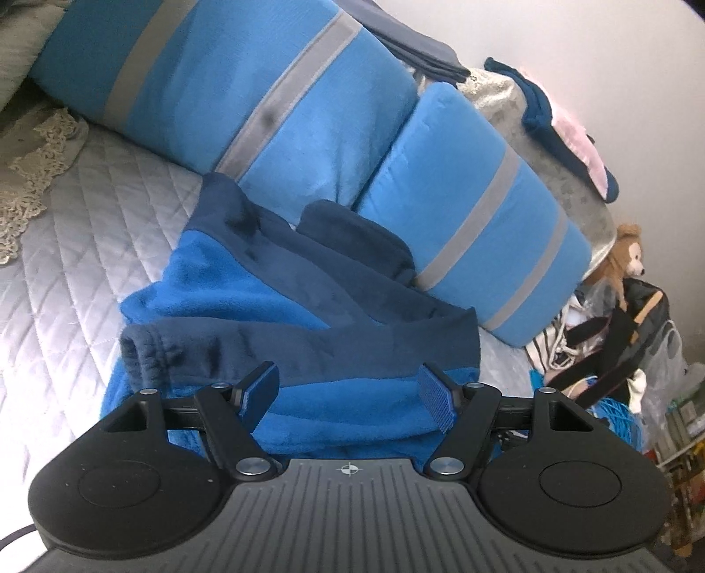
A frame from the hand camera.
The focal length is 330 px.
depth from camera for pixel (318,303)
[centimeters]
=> 35 cm.
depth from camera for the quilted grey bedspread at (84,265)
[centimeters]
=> 23 cm.
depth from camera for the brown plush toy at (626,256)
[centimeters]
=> 78 cm.
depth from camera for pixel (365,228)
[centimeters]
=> 43 cm.
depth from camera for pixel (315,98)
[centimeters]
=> 36 cm.
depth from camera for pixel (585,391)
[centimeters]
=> 60 cm.
